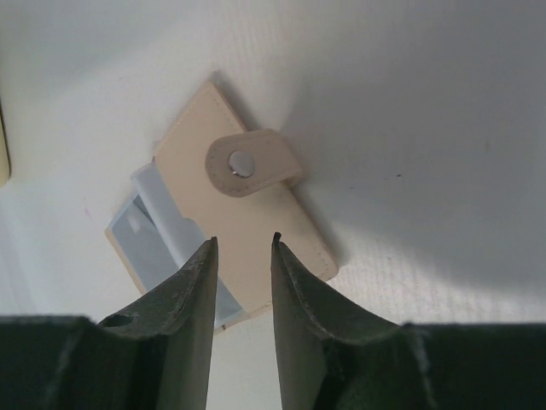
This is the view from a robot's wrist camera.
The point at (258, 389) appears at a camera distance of 22 centimetres.
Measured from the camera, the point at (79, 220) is 31 centimetres away.
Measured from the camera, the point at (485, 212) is 12 centimetres away.
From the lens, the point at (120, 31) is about 20 centimetres away.
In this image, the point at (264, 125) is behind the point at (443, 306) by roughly 2 centimetres.
